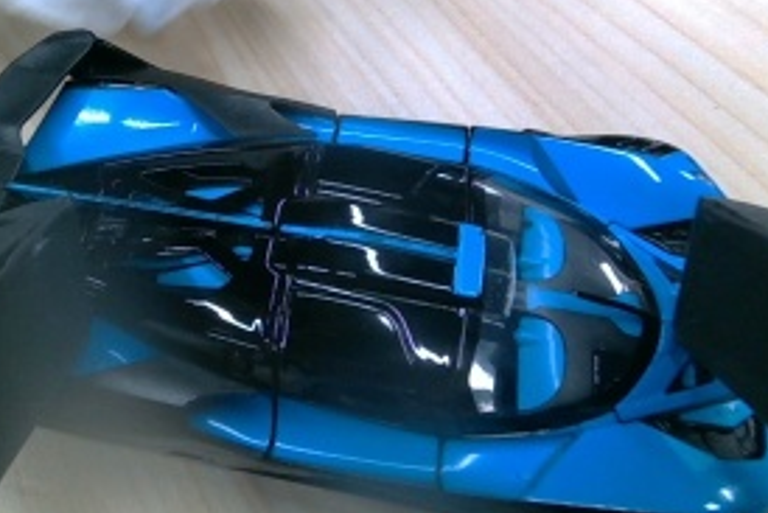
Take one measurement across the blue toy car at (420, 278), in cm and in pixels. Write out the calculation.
Physical span: about 6.2 cm
Opposite edges: (383, 482), (448, 126)
Span in the image = sqrt((448 - 383)^2 + (482 - 126)^2) = 362 px
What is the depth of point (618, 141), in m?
0.110
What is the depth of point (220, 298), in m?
0.092
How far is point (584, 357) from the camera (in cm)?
9.3
